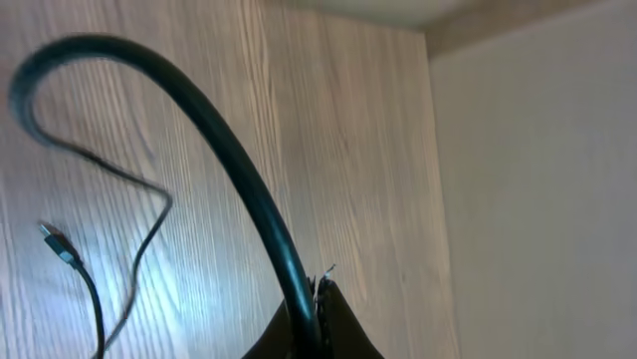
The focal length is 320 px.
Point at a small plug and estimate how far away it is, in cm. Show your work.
Location: (56, 239)
Edges: (38, 223), (80, 264)
Size in the image = √((80 − 38)² + (264 − 223)²) = 59 px
Actual size ≈ 5.2 cm
Depth = focal length × actual size / size in the image = 320 × 5.2 / 59 = 28.2 cm
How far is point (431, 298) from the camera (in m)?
0.644
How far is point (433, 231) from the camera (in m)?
0.653
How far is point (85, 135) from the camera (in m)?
0.311
